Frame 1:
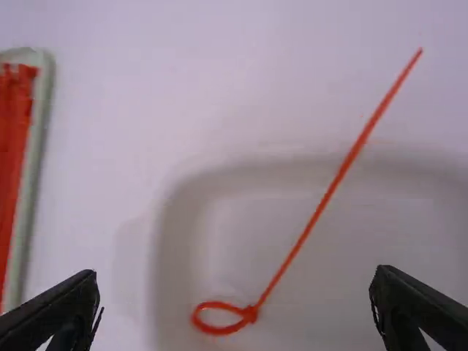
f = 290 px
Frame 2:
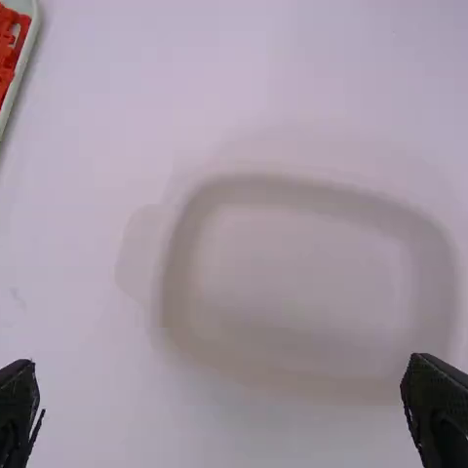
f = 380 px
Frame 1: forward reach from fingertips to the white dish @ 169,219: 8.2 cm
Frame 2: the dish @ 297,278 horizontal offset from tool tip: 5.4 cm right
